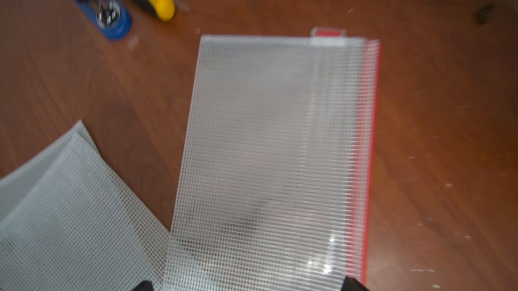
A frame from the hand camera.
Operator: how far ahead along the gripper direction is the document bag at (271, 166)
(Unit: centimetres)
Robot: 10.4 centimetres
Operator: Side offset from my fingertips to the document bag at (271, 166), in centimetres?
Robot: 1.9 centimetres right
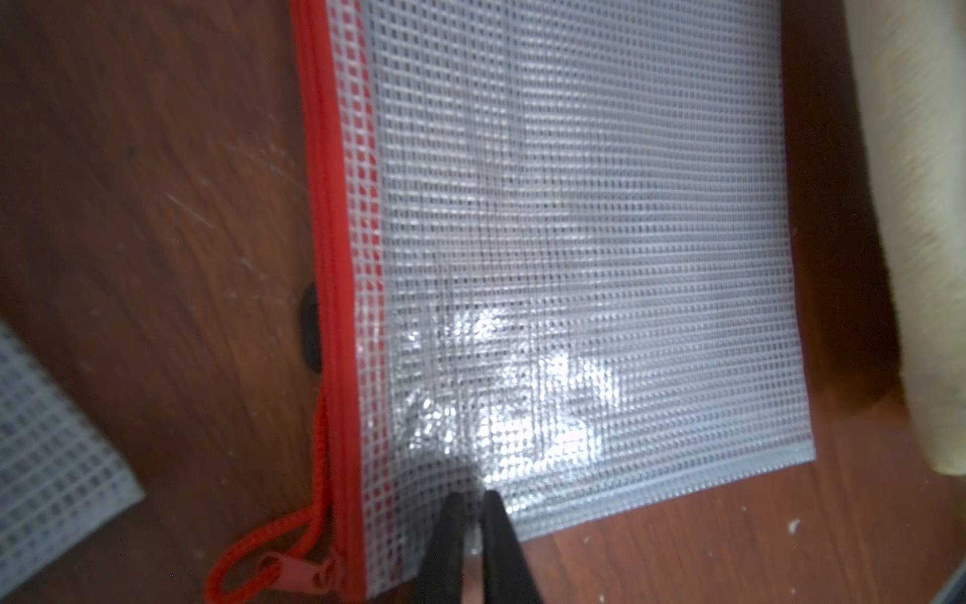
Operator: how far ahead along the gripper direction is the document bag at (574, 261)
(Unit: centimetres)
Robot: 3.3 centimetres
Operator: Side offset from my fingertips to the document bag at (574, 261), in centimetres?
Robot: 2.9 centimetres right
